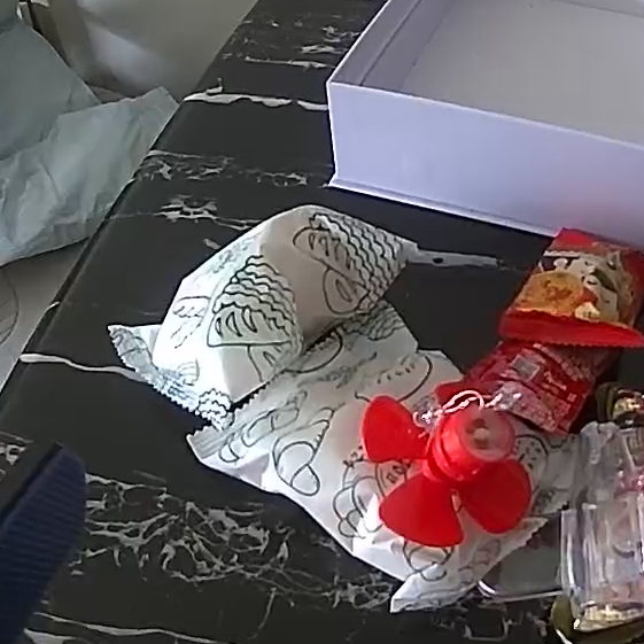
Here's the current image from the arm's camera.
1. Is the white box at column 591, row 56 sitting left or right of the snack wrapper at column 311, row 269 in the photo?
right
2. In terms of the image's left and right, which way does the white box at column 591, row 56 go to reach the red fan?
left
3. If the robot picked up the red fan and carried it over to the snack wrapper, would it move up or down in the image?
up
